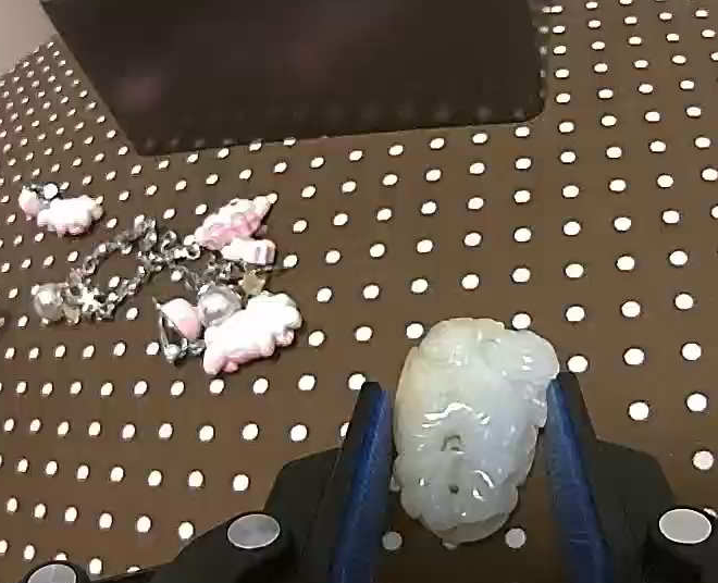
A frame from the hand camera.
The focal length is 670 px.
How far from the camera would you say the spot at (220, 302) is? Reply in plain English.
Seen from the camera, the spot at (220, 302) lies at a depth of 165 mm.

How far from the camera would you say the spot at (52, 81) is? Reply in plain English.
Seen from the camera, the spot at (52, 81) lies at a depth of 296 mm.

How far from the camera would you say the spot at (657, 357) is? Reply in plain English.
Seen from the camera, the spot at (657, 357) lies at a depth of 128 mm.

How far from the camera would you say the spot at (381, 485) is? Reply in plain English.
Seen from the camera, the spot at (381, 485) lies at a depth of 102 mm.

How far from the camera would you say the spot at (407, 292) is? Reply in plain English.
Seen from the camera, the spot at (407, 292) lies at a depth of 158 mm.

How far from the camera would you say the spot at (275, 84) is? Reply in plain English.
Seen from the camera, the spot at (275, 84) lies at a depth of 186 mm.

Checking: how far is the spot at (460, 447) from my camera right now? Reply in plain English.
The spot at (460, 447) lies at roughly 116 mm from the camera.

